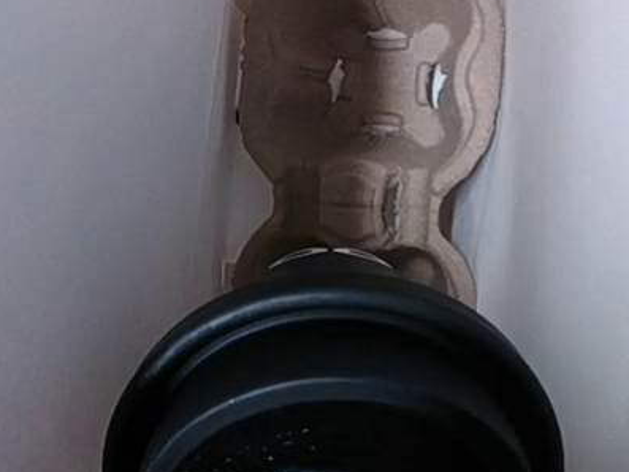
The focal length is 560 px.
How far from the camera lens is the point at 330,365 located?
0.07m

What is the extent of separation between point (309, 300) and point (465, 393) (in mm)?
27

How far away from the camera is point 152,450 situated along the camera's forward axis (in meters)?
0.08

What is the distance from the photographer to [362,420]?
0.238ft

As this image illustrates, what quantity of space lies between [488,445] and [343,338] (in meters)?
0.03

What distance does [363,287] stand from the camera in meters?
0.09

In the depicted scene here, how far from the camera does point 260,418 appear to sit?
2.85 inches

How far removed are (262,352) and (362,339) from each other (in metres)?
0.01

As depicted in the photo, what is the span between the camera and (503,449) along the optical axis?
72 millimetres

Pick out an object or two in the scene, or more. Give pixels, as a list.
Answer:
- cardboard carrier [365, 127]

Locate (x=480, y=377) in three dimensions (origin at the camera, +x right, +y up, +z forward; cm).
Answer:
(2.7, -2.3, 8.6)

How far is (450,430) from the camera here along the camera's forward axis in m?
0.07

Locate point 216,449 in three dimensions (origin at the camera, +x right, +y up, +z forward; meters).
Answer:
(-0.014, -0.030, 0.073)

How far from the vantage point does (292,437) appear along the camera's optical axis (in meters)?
0.07

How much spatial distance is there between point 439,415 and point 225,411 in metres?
0.03
